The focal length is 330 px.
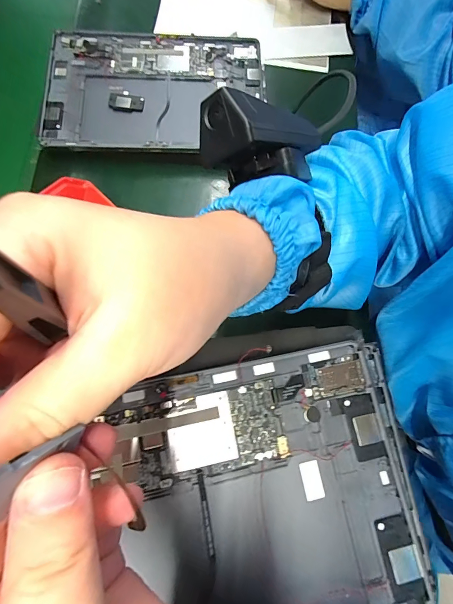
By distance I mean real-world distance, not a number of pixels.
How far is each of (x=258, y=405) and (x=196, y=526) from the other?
7.3cm

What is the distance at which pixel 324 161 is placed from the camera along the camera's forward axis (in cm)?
20.8

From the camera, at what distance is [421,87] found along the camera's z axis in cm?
41.1

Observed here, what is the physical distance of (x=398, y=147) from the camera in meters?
0.226

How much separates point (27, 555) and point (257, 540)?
0.153 m

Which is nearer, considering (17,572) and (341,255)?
(17,572)

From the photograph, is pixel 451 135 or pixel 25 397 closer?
pixel 25 397

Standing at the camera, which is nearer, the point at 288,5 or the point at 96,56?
the point at 96,56

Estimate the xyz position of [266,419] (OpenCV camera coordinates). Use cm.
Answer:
(2.4, 7.1, 20.4)

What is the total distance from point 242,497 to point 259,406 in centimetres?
5.1

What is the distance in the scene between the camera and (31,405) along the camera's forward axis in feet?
0.269

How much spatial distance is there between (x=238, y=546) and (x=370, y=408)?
0.110 metres

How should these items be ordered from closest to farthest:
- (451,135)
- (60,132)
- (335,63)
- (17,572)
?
(17,572), (451,135), (60,132), (335,63)

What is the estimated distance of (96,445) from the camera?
9.9 cm

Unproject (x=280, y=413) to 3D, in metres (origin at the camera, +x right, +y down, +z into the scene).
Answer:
(0.033, 0.068, 0.206)

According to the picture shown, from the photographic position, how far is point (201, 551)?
0.611 ft

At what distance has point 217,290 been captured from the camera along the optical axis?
0.111 metres

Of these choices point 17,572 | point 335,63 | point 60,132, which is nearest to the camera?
point 17,572

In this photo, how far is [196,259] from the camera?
0.351 feet

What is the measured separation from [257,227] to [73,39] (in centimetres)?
42.8

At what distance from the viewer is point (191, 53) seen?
40.5 cm

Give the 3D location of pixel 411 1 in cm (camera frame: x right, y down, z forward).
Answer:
(21.8, -35.5, 38.0)

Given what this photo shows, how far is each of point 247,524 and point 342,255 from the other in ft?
0.535
